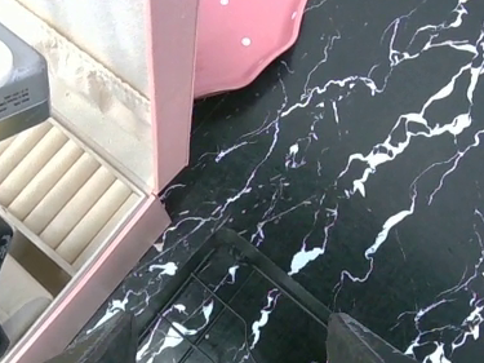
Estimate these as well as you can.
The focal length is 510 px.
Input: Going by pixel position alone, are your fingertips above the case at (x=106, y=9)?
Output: No.
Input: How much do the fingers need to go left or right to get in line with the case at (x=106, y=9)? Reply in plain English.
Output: 5.1 centimeters to the left.
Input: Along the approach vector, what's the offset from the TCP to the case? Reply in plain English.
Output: That'd be 13.1 centimeters.
